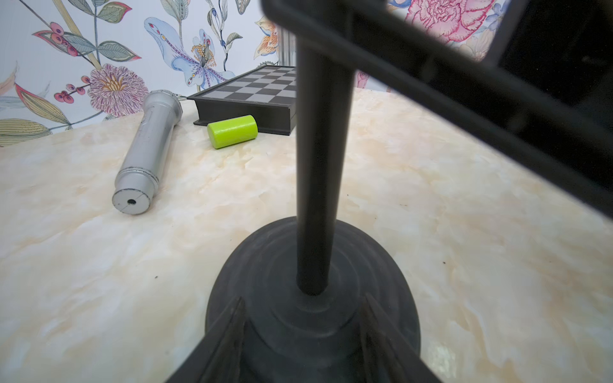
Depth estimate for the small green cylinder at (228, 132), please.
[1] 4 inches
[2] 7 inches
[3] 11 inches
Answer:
3
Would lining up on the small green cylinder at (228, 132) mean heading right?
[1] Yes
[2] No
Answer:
2
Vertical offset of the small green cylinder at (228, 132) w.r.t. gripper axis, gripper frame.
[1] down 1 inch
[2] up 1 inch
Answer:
2
